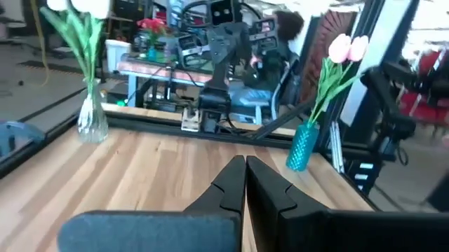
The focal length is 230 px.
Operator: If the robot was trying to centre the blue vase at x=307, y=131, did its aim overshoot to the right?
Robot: No.
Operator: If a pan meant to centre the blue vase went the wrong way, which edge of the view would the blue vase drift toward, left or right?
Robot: Right.
